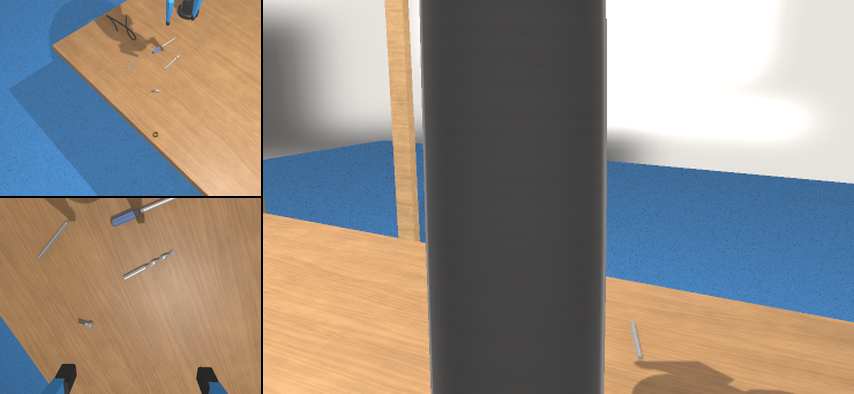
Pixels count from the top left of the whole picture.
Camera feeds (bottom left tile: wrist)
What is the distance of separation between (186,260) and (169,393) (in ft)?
0.896

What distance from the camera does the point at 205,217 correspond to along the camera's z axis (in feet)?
0.988

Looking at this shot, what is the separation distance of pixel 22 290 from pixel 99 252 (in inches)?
6.06

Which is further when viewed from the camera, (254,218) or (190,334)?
(190,334)

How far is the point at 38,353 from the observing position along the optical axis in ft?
1.334

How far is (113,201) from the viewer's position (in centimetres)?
30.3

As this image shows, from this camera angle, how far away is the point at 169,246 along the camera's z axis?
1.048 ft

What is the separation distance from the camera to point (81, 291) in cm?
35.5

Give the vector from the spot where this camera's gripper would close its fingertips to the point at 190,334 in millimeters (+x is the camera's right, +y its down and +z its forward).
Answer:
(106, 22, 240)

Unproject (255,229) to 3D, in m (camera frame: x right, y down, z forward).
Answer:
(0.188, -0.099, 0.302)

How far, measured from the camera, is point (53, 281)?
0.353 m

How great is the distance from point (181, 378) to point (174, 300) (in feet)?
0.548

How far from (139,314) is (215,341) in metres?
0.149

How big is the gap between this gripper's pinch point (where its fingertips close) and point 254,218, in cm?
29.4

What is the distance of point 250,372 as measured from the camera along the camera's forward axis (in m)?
0.388

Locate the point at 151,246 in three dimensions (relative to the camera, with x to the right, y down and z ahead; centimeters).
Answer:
(3.4, -7.8, 32.1)

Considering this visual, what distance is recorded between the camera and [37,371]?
1.199 m

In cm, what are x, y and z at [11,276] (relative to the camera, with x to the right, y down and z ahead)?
(-20.4, -3.3, 35.5)

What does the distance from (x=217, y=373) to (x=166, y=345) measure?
0.119 metres

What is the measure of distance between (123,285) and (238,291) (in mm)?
193

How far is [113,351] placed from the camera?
0.393 meters
